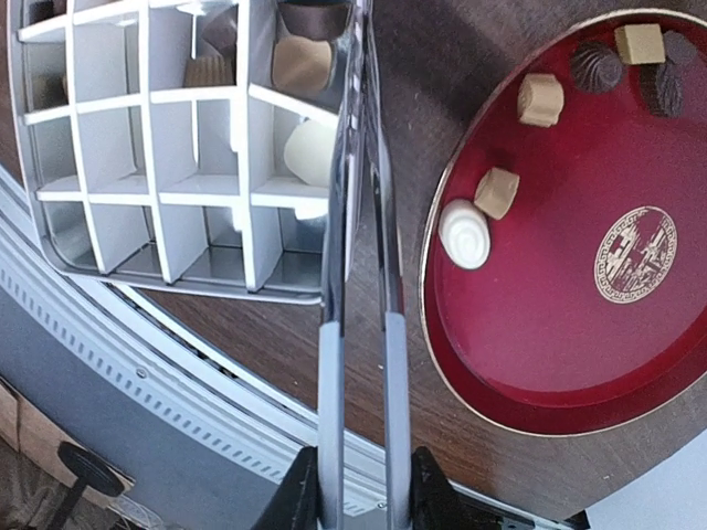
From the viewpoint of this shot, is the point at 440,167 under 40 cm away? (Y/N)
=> Y
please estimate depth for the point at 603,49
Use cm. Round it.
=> 14 cm
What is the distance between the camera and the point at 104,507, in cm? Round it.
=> 47 cm
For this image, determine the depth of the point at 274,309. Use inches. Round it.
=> 9 in
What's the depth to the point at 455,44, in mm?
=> 158 mm
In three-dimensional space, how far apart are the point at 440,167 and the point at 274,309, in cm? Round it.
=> 13 cm
